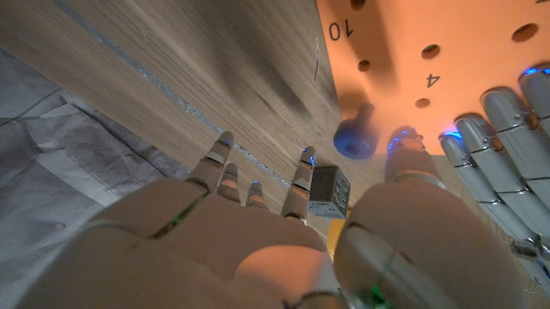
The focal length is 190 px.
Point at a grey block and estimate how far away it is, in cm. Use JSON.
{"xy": [331, 187], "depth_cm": 25.7}
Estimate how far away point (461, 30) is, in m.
0.11
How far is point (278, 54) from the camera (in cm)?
16.5
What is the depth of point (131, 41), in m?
0.21
